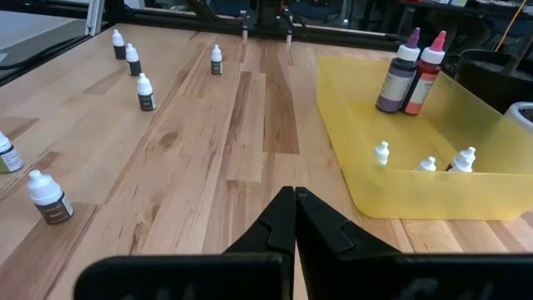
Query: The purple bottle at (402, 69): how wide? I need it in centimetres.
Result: Approx. 3.7 centimetres.
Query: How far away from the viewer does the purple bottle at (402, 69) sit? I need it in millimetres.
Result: Approx. 383 millimetres.
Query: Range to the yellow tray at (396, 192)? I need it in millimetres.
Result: Approx. 228 millimetres.
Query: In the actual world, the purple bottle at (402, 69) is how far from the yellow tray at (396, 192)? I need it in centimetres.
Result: Approx. 23.2 centimetres.
